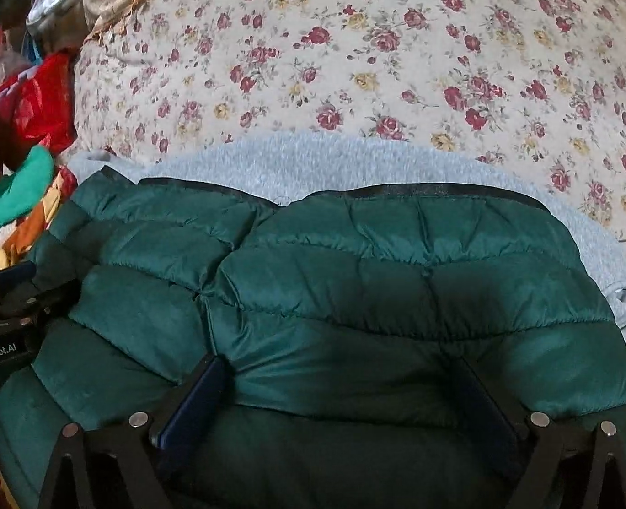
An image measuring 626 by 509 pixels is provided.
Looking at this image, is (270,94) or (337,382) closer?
(337,382)

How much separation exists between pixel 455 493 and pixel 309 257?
118 mm

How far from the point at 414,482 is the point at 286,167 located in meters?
0.262

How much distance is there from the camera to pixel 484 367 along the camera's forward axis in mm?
94

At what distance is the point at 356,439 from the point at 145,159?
1.444 feet

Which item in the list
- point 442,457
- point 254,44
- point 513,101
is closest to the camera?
point 442,457

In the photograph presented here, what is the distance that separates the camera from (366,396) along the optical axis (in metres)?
0.093

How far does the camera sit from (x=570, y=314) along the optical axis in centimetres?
9.1

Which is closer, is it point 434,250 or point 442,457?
point 442,457

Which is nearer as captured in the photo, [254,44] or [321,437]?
[321,437]

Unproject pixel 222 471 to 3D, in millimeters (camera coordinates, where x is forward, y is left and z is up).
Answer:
(70, 32, -71)

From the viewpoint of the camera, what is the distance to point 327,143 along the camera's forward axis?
0.251 meters

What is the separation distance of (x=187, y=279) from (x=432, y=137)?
249 millimetres

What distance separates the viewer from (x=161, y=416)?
0.223 ft

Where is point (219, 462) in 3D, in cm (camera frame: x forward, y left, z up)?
(7.3, 3.4, -6.9)

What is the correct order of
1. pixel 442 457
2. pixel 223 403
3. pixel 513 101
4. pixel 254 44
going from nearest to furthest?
pixel 442 457, pixel 223 403, pixel 513 101, pixel 254 44

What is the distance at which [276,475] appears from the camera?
0.071m

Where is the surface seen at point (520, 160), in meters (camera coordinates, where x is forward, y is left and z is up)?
(0.220, -0.208, 0.102)

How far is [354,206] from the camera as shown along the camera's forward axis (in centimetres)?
16.3

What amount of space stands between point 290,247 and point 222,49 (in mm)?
342

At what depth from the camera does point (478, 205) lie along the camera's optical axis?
0.144m

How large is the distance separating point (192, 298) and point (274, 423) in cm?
6.7

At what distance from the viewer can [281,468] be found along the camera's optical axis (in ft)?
0.241
